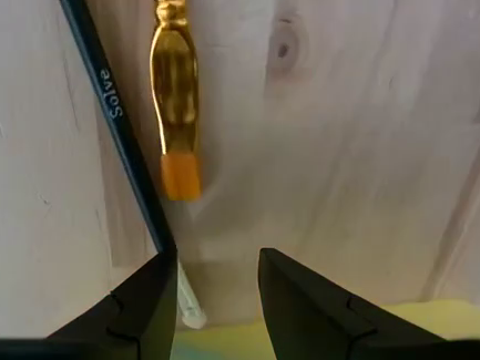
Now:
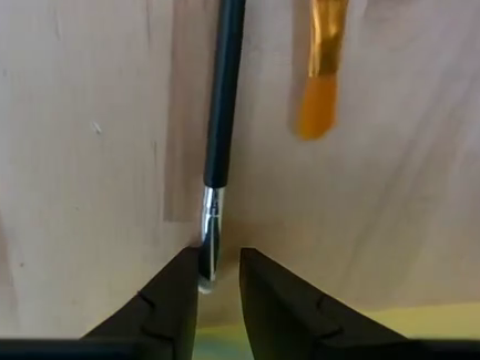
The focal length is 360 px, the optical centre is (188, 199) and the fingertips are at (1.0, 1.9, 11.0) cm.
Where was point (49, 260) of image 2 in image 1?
[19, 303]
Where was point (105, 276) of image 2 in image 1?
[69, 305]
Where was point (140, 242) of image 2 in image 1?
[96, 281]
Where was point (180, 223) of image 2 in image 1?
[128, 266]
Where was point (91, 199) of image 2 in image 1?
[48, 254]
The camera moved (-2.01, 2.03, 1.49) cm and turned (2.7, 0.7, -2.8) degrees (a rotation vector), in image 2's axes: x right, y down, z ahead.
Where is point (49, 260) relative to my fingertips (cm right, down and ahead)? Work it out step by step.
Same point in image 1: (19, 303)
Lens distortion: small
Without the rotation = (19, 303) rotated by (-2.7, -0.7, 2.8) degrees = (6, 314)
Shift in y = 314 − 260 = 54 px
Pixels from centre = 314 − 199 = 115 px
Depth = (focal length × move down − pixels from centre × move ahead) ÷ shift = (360 × 2.03 − 115 × 1.49) ÷ 54 = (730.8 − 171.35) ÷ 54 = 559.45 ÷ 54 = 10.4 cm
Right of the camera = (x − centre x) × depth ÷ focal length = (49 − 188) × 10.4 ÷ 360 = -4.0 cm
Down from the camera = (y − centre y) × depth ÷ focal length = (260 − 199) × 10.4 ÷ 360 = 1.8 cm
From the fingertips = (right, down, depth) − fingertips = (-4.0, 1.8, 10.4) − (1.0, 1.9, 11.0) = (-5.0, -0.1, -0.6) cm
Is that point where the fingertips would close? no
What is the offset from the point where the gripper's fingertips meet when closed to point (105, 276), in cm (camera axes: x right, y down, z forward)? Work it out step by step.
Same point in image 1: (69, 305)
Lens distortion: small
Without the rotation = (69, 305) rotated by (-2.7, -0.7, 2.8) degrees = (57, 318)
Shift in x = 57 − 105 = -48 px
Pixels from centre = 57 − 188 = -131 px
Depth = (focal length × move right − pixels from centre × move ahead) ÷ shift = (360 × (-2.01) − (-131) × 1.49) ÷ (-48) = (-723.6 − (-195.19)) ÷ (-48) = -528.41 ÷ (-48) = 11.0 cm
Right of the camera = (x − centre x) × depth ÷ focal length = (105 − 188) × 11.0 ÷ 360 = -2.5 cm
Down from the camera = (y − centre y) × depth ÷ focal length = (276 − 199) × 11.0 ÷ 360 = 2.4 cm
From the fingertips = (right, down, depth) − fingertips = (-2.5, 2.4, 11.0) − (1.0, 1.9, 11.0) = (-3.5, 0.5, 0.0) cm
Is that point where the fingertips would close? maybe
